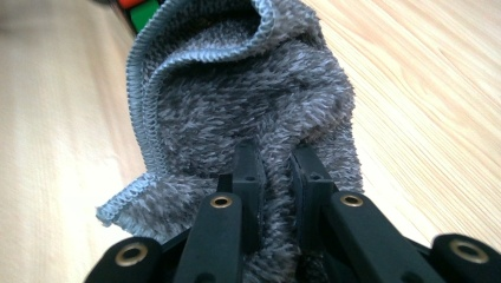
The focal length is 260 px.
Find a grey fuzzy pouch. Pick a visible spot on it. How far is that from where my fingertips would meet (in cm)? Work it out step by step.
Where the fingertips would meet: at (270, 156), depth ≈ 11.2 cm
Grey fuzzy pouch: at (236, 79), depth ≈ 9.7 cm
Forward = object depth - fingertip depth = 9.7 - 11.2 = -1.5 cm
Right of the fingertips ≈ -1.4 cm
Down from the fingertips ≈ -3.0 cm
Straight-line distance = √(forward² + right² + down²) = √((-1.5)² + (-1.4)² + (-3.0)²) = 3.6 cm
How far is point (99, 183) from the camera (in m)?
0.175
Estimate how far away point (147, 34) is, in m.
0.094
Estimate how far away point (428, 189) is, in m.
0.188
